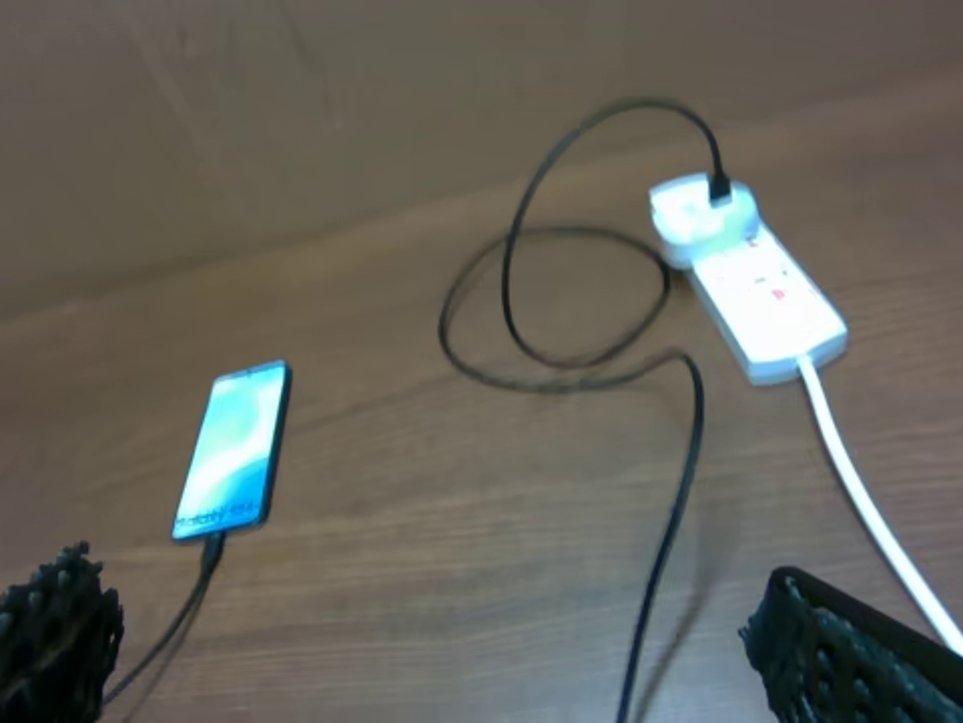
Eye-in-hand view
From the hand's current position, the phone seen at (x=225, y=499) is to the left.
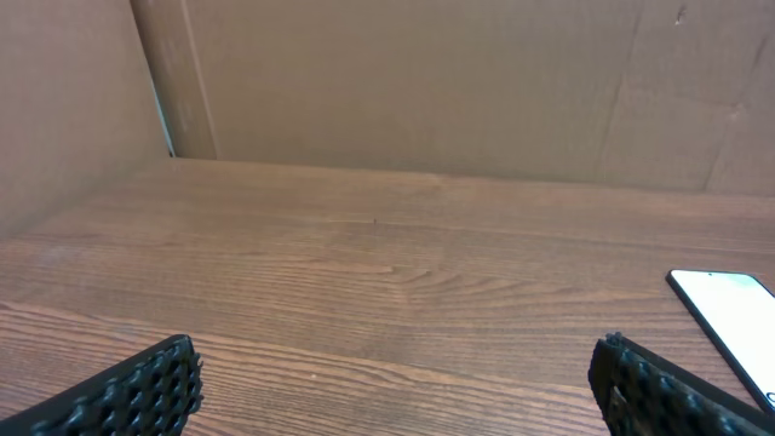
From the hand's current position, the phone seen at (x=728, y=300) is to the right.
